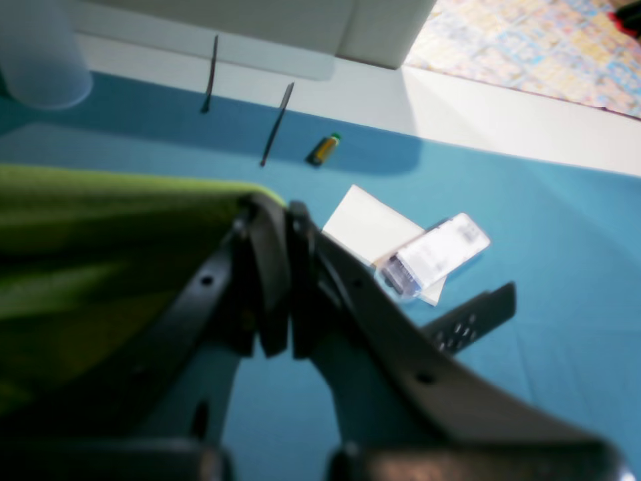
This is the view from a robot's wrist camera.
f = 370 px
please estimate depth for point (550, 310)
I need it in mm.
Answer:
426 millimetres
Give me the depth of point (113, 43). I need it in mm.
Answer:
424 millimetres
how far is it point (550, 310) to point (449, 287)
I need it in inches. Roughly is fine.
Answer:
5 inches
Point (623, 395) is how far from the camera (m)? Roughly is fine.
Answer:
0.40 metres
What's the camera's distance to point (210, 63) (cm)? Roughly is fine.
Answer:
46 centimetres
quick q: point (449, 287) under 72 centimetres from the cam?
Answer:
yes
